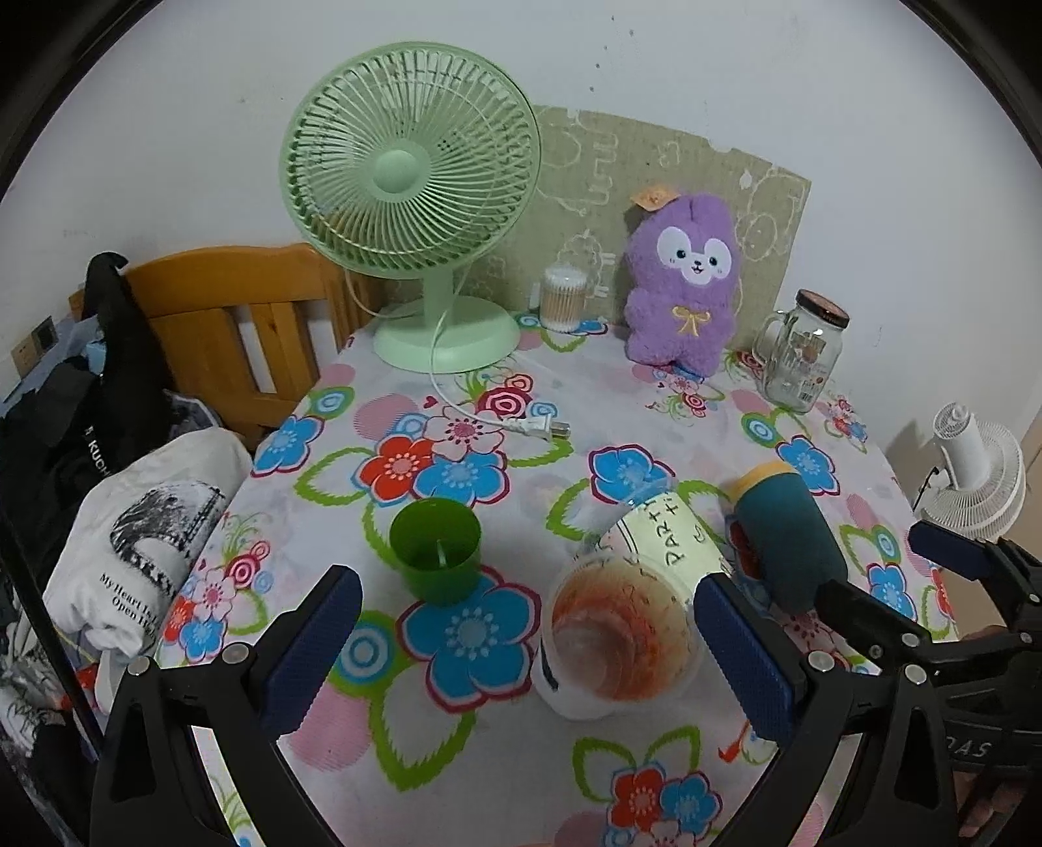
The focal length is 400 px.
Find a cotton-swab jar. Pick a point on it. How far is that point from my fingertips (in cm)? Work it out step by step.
Where the fingertips would meet: pixel (523, 559), depth ≈ 13.1 cm
Cotton-swab jar: pixel (562, 292), depth ≈ 46.0 cm
Forward = object depth − fingertip depth = 46.0 − 13.1 = 32.9 cm
Right of the fingertips ≈ 4.6 cm
Down from the fingertips ≈ -23.3 cm
Distance = √(forward² + right² + down²) = √(32.9² + 4.6² + (-23.3)²) = 40.6 cm
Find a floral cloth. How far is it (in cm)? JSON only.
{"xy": [424, 724], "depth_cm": 17.9}
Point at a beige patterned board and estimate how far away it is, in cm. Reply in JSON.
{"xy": [580, 215], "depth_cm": 43.6}
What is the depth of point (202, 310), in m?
0.506
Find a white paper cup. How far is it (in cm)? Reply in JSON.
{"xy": [620, 645], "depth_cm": 21.5}
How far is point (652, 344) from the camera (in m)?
0.433
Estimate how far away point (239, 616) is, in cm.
20.4
